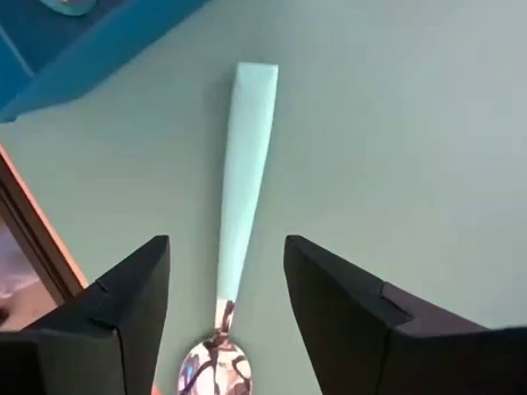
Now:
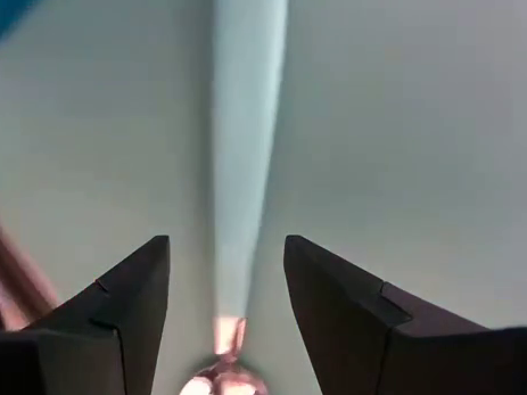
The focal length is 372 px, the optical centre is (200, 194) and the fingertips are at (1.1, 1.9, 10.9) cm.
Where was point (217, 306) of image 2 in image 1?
[217, 291]
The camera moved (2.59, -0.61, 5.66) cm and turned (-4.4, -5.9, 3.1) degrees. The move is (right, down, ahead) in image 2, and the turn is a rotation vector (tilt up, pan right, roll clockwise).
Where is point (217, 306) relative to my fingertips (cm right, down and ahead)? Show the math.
In image 1: (217, 291)
Lens distortion: small
Corrected for the turn = (217, 291) rotated by (4.4, 5.9, -3.1) degrees = (260, 260)
Parallax in y = 260 − 306 = -46 px
Pixels from centre = 260 − 194 = 66 px
Depth = (focal length × move down − pixels from centre × move ahead) ÷ parallax = (372 × (-0.61) − 66 × 5.66) ÷ (-46) = (-226.92 − 373.56) ÷ (-46) = -600.48 ÷ (-46) = 13.1 cm
Right of the camera = (x − centre x) × depth ÷ focal length = (217 − 200) × 13.1 ÷ 372 = 0.6 cm
Down from the camera = (y − centre y) × depth ÷ focal length = (306 − 194) × 13.1 ÷ 372 = 3.9 cm
From the fingertips = (right, down, depth) − fingertips = (0.6, 3.9, 13.1) − (1.1, 1.9, 10.9) = (-0.5, 2.0, 2.2) cm
Between the fingers? no
